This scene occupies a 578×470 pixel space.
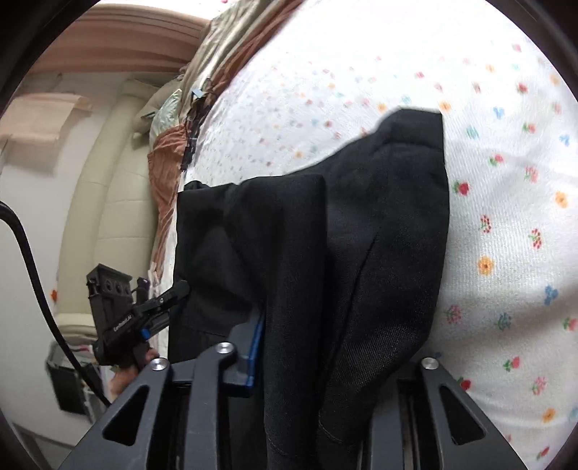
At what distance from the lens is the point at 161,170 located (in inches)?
32.91

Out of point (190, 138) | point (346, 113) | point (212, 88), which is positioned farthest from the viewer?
point (190, 138)

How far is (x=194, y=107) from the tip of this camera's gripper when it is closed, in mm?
855

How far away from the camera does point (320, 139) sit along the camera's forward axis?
15.4 centimetres

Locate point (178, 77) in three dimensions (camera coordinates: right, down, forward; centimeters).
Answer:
(-72.6, -109.9, 97.1)

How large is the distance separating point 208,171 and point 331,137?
31.0 centimetres

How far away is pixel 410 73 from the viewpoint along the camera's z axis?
0.313 feet

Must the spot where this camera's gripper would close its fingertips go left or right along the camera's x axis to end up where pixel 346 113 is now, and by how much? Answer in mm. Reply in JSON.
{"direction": "right", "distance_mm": 38}

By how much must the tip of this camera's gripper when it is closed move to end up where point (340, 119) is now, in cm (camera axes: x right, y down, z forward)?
(3.4, -13.1, 1.2)

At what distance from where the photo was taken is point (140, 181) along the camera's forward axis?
103.3 centimetres

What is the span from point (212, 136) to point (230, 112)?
8.8cm

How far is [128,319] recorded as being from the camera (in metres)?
0.169

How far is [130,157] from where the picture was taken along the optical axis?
1.015 metres

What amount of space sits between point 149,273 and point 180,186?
1.393 feet

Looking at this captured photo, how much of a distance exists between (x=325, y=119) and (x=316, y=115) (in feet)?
0.049

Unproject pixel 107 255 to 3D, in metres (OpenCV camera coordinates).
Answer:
(-0.977, 0.033, 0.886)

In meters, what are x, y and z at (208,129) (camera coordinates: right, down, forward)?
(-0.225, -0.322, 0.512)

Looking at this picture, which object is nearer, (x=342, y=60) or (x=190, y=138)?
(x=342, y=60)

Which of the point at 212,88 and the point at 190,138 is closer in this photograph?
the point at 212,88

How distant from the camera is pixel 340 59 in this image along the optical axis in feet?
0.489

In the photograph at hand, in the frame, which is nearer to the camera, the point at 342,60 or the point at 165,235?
the point at 342,60

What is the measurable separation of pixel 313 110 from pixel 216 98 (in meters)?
0.589

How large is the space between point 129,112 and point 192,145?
3.670 feet

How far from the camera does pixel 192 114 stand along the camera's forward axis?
0.687 metres

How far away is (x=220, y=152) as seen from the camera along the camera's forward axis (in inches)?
13.79

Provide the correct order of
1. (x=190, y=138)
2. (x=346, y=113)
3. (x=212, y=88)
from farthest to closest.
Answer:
1. (x=190, y=138)
2. (x=212, y=88)
3. (x=346, y=113)
